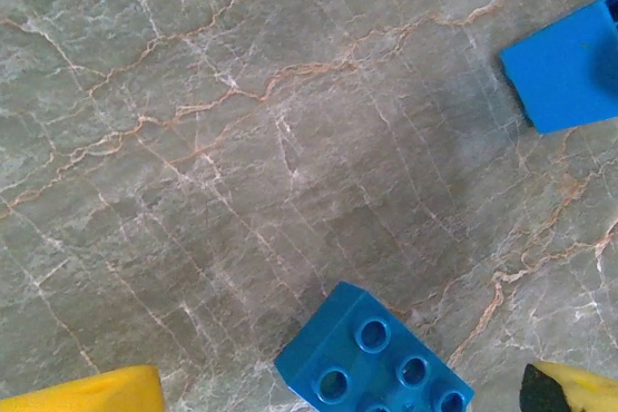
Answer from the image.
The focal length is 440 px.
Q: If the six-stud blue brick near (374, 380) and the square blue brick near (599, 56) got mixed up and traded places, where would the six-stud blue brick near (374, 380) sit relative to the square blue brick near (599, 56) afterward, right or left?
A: right
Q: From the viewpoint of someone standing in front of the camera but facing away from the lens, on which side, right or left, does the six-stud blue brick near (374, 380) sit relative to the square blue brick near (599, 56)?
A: left
